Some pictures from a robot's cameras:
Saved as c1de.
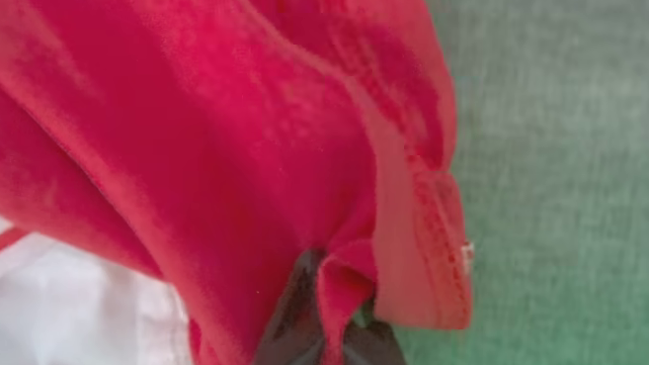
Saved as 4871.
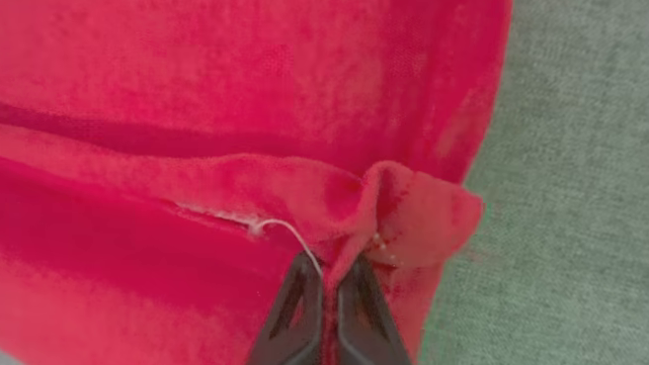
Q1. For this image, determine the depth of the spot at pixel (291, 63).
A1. By my estimate, the spot at pixel (291, 63) is 0.125 m from the camera.

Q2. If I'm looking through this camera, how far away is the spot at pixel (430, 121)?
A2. The depth of the spot at pixel (430, 121) is 0.117 m.

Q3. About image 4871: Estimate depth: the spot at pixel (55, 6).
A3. The distance from the camera to the spot at pixel (55, 6) comes out to 0.139 m.

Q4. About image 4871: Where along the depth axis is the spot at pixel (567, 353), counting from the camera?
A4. The spot at pixel (567, 353) appears at a camera distance of 0.126 m.

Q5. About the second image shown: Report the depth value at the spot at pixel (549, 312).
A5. The z-distance from the camera to the spot at pixel (549, 312) is 0.124 m.

